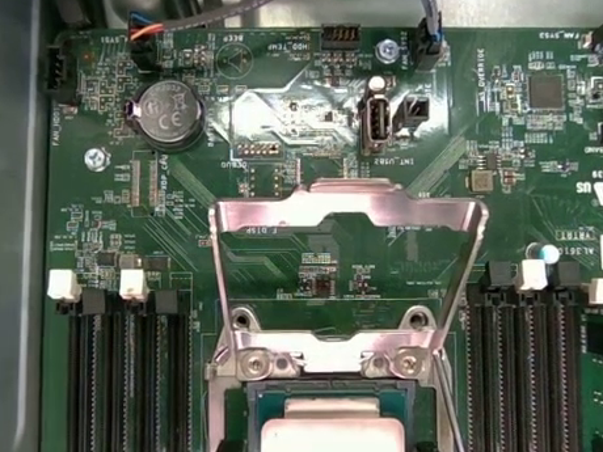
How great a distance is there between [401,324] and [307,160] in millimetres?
60

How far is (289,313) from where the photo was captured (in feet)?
0.537

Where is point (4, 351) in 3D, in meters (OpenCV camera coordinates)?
(-0.085, 0.036, 0.145)

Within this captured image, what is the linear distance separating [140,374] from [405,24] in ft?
0.490

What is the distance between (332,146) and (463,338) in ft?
0.242

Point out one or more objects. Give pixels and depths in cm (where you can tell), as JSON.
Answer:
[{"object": "coin battery", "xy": [167, 115], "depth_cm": 16.4}, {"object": "cpu cover", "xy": [349, 207]}]

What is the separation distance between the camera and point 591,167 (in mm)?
171

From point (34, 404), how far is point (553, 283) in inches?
6.35

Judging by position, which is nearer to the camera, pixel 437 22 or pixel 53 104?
pixel 437 22

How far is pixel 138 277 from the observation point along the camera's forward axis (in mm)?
146

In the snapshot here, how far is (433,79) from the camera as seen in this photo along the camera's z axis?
0.173 m

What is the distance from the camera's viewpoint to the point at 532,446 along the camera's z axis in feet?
0.519

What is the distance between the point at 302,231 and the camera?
16.6 cm

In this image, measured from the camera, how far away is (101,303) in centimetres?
14.5

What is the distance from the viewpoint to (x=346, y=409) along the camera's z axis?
155mm

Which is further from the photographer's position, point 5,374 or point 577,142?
point 577,142

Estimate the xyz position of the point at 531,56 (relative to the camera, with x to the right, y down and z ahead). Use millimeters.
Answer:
(76, -56, 174)
